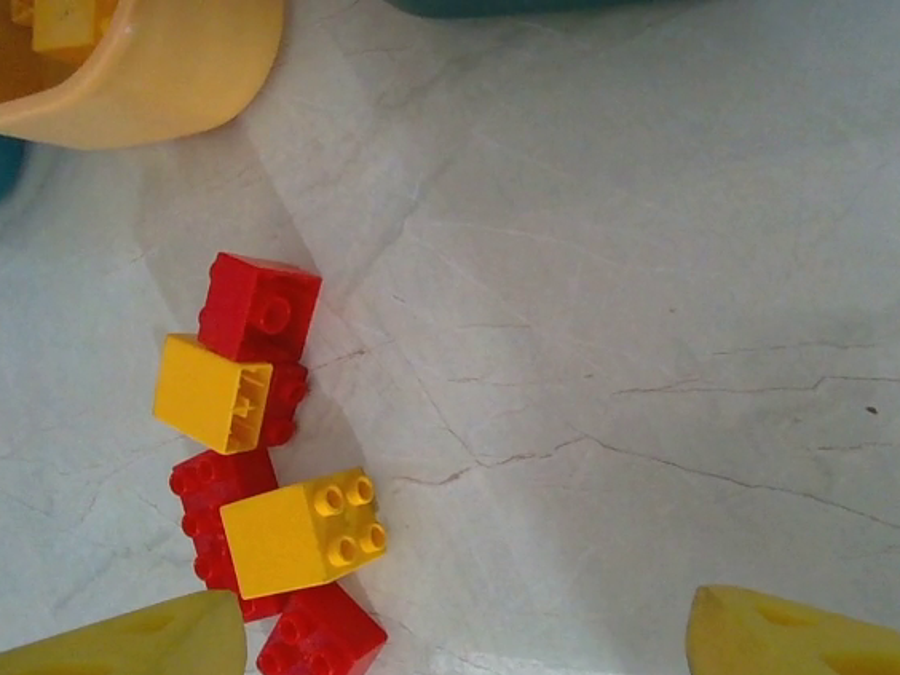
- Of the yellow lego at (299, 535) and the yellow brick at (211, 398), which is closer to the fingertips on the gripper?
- the yellow lego
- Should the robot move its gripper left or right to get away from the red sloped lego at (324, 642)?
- right
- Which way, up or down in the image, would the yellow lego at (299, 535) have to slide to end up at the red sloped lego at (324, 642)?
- down
